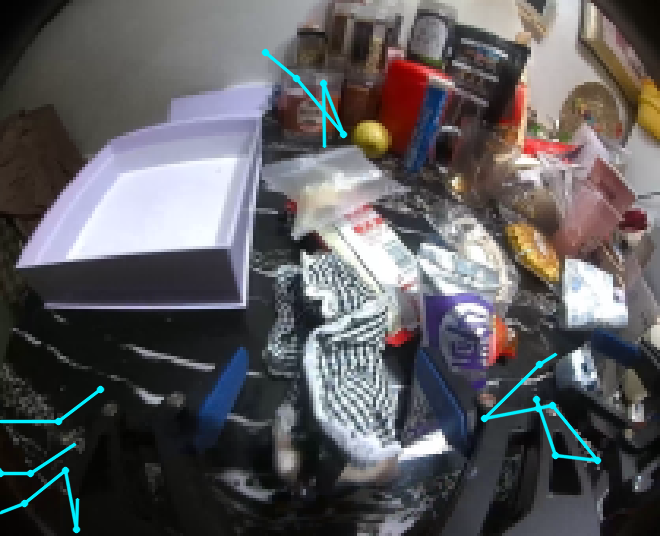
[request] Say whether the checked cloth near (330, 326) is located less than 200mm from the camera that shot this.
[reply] Yes.
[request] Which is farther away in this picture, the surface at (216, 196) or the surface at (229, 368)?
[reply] The surface at (216, 196).
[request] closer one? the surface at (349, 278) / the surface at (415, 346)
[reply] The surface at (349, 278).
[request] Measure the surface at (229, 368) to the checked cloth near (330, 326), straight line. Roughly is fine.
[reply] Approximately 44mm.
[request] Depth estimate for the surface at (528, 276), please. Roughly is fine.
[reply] Approximately 233mm.
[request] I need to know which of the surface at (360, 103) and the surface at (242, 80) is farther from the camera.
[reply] The surface at (242, 80).
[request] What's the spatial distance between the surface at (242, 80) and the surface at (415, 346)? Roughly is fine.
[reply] Approximately 612mm.
